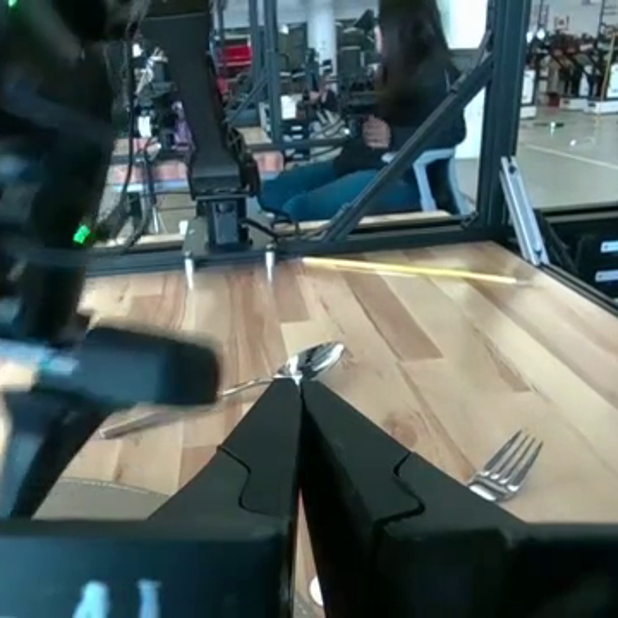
Centering the claw on the fork seen at (496, 481) means moving it 13.4cm to the right and 15.2cm down.
To reach the spoon seen at (309, 363), the hand has to go right.
Looking down the gripper's axis, the fingertips are behind the fork seen at (496, 481) by 18.2cm.
The spoon seen at (309, 363) lies ahead of the gripper tips, along the gripper axis, by 32.5cm.
